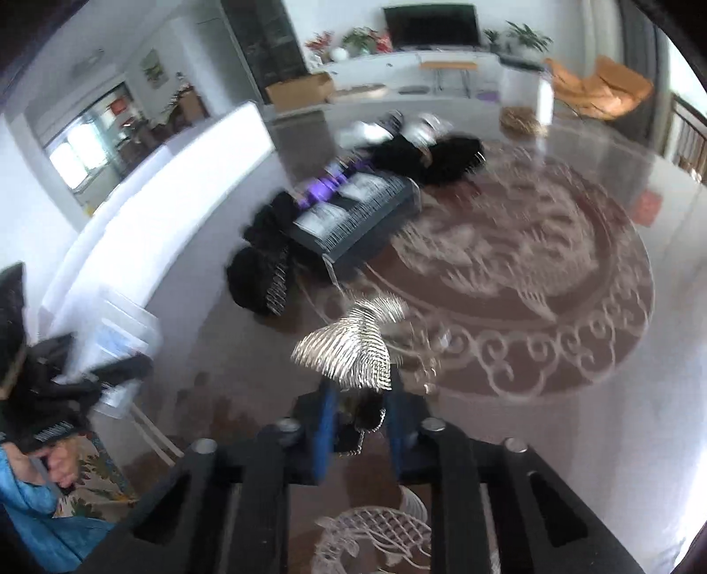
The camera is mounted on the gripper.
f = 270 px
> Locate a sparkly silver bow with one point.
(348, 349)
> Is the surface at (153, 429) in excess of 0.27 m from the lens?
nope
